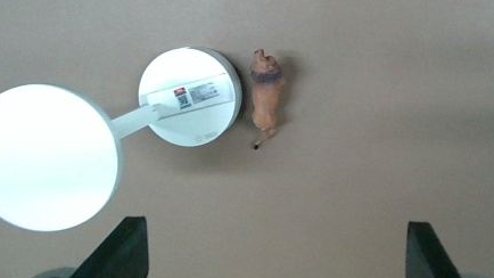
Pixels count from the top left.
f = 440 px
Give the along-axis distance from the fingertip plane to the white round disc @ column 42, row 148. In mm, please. 174 mm
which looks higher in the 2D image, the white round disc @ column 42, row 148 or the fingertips the white round disc @ column 42, row 148
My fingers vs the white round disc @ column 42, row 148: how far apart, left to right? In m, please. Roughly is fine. left 0.19 m
